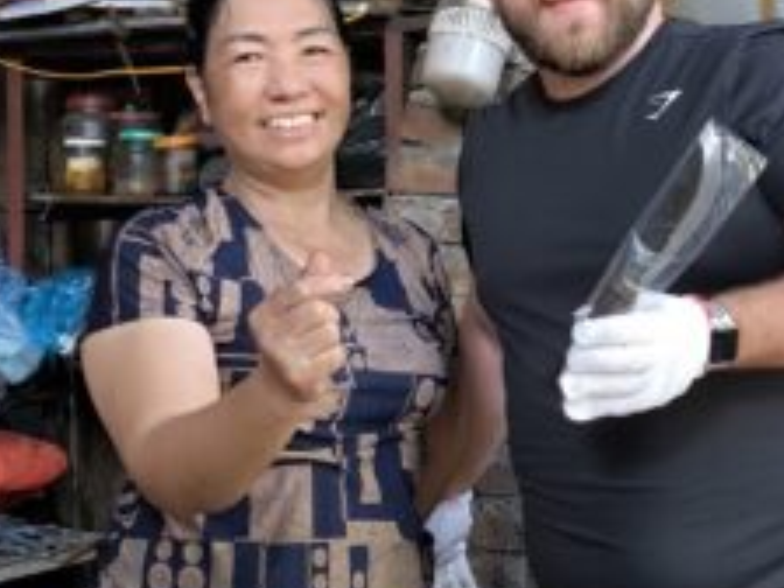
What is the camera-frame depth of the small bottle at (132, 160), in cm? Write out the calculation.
Edge pixels: (136, 110), (135, 200)
Physical size across the view ≈ 25.9 cm
Apparent size = √((136 - 135)² + (200 - 110)²) = 90 px
Focal length ≈ 2010 px
Depth = focal length · physical size / apparent size = 2010 · 25.9 / 90 = 578.4 cm
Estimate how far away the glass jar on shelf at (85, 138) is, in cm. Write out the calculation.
Edge pixels: (83, 93), (83, 196)
Physical size across the view ≈ 29.4 cm
Apparent size = 196 - 93 = 103 px
Depth = focal length · physical size / apparent size = 2010 · 29.4 / 103 = 573.7 cm
